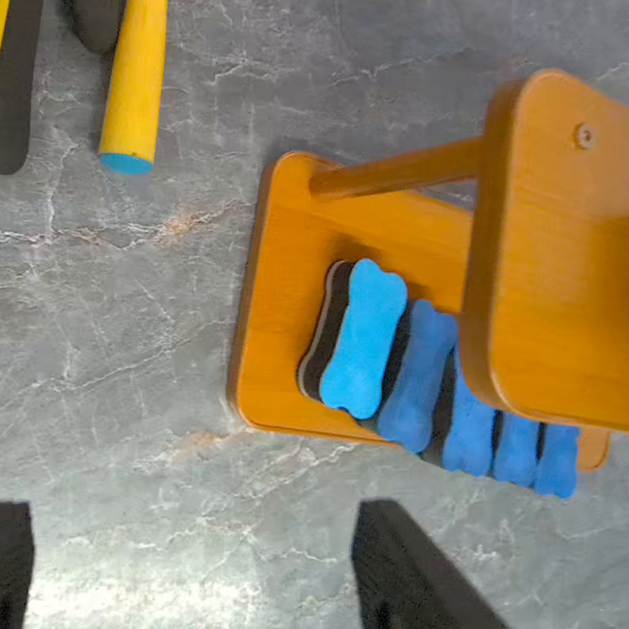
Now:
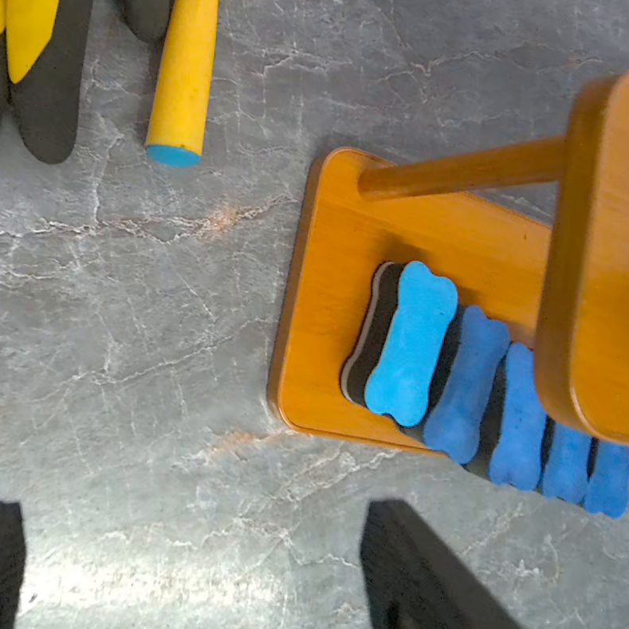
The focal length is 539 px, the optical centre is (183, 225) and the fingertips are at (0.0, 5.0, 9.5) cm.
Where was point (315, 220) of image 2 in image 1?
[268, 222]
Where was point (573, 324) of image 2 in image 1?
[492, 311]
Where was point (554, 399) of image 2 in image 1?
[477, 382]
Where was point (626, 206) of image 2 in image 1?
[539, 199]
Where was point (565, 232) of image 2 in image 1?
[482, 225]
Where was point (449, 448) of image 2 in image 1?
[403, 438]
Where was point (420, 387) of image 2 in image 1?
[373, 380]
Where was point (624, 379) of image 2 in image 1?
[545, 362]
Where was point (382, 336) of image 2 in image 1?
[335, 332]
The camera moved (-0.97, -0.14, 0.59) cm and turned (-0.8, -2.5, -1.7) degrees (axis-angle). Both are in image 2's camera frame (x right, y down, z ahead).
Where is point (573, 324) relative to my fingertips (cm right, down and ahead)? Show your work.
Same point in image 1: (492, 311)
Lens distortion: small
With the camera's turn undone = (492, 311) rotated by (0.8, 2.5, 1.7) degrees = (521, 315)
Shift in x = 521 − 573 = -52 px
Pixels from centre = 521 − 183 = 338 px
Depth = (focal length × move right − pixels from centre × move ahead) / shift = (539 × (-0.97) − 338 × 0.59) / (-52) = (-522.83 − 199.42) / (-52) = -722.25 / (-52) = 13.9 cm
Right of the camera ≈ 10.1 cm
Down from the camera ≈ 2.4 cm
Offset = (right, down, depth) − fingertips = (10.1, 2.4, 13.9) − (0.0, 5.0, 9.5) = (10.1, -2.6, 4.4) cm
Between the fingers? no
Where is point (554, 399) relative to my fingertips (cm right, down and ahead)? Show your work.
Same point in image 1: (477, 382)
Lens distortion: small
With the camera's turn undone = (477, 382) rotated by (0.8, 2.5, 1.7) degrees = (502, 387)
Shift in x = 502 − 554 = -52 px
Pixels from centre = 502 − 183 = 319 px
Depth = (focal length × move right − pixels from centre × move ahead) / shift = (539 × (-0.97) − 319 × 0.59) / (-52) = (-522.83 − 188.21) / (-52) = -711.04 / (-52) = 13.7 cm
Right of the camera ≈ 9.4 cm
Down from the camera ≈ 4.1 cm
Offset = (right, down, depth) − fingertips = (9.4, 4.1, 13.7) − (0.0, 5.0, 9.5) = (9.4, -0.9, 4.2) cm
Between the fingers? no
